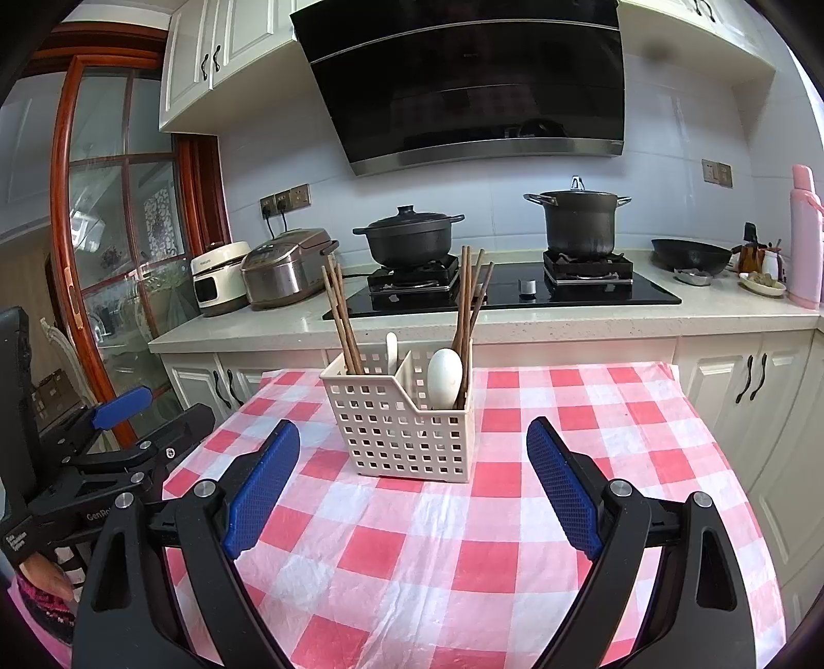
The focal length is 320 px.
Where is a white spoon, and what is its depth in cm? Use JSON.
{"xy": [444, 372], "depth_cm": 31.2}
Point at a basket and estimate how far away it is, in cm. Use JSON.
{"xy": [393, 435], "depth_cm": 32.8}
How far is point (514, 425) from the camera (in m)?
0.420
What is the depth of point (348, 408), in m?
0.327
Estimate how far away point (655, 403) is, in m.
0.382
